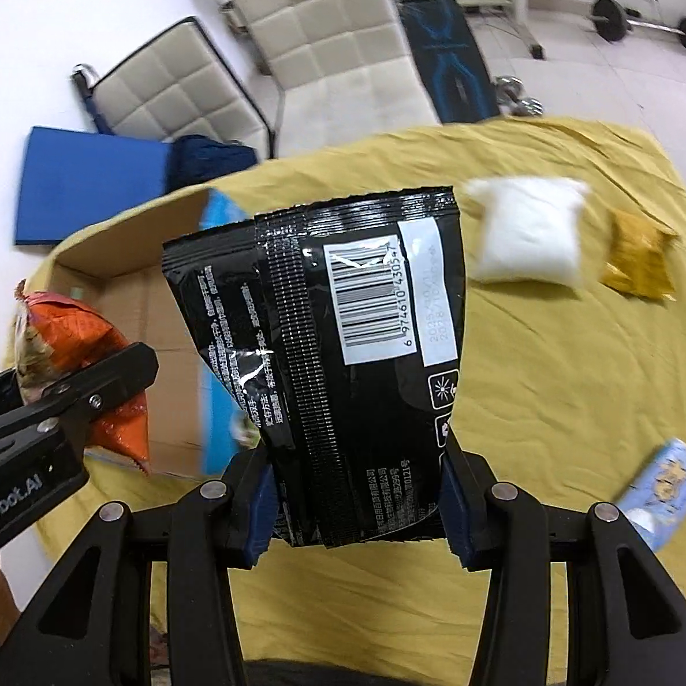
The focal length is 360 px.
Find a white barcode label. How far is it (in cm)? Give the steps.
Position in the image: (371, 305)
Endpoints: (361, 240), (382, 359)
Size in pixels = √((382 - 361)² + (359 - 240)²) = 121 px
Physical size ≈ 2.9 cm
Distance from the camera = focal length · physical size / size in pixels = 360 · 2.9 / 121 = 8.6 cm
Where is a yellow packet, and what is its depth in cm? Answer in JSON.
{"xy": [641, 258], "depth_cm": 24.4}
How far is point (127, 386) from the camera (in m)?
0.111
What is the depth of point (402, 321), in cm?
8.5
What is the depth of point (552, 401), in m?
0.276
